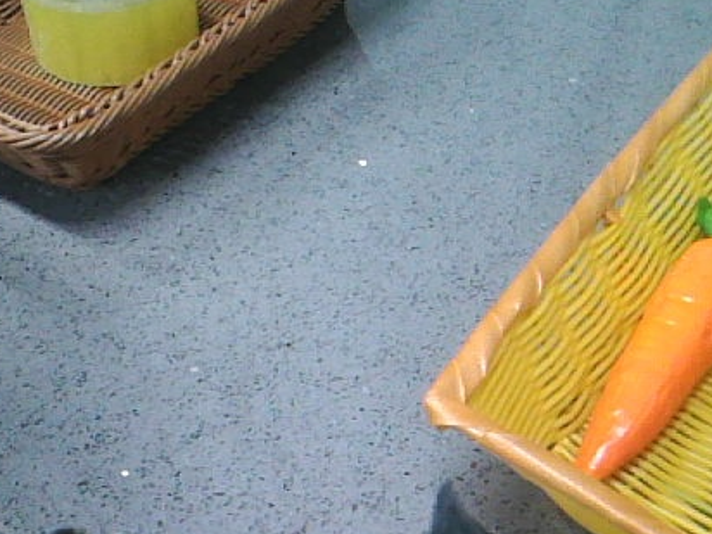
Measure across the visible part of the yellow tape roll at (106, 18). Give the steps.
Real size: about 10.3 cm
Opposite edges: (28, 21), (196, 21)
Size in the image = 196 - 28 = 168 px
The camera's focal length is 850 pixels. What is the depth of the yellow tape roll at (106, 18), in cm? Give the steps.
Distance = focal length * real size / size in the image = 850 * 10.3 / 168 = 52.1 cm
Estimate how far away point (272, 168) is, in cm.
49.8
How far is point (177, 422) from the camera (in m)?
0.381
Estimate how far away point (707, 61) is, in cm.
41.9
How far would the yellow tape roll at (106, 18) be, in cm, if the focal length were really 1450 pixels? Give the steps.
Distance = focal length * real size / size in the image = 1450 * 10.3 / 168 = 88.9 cm
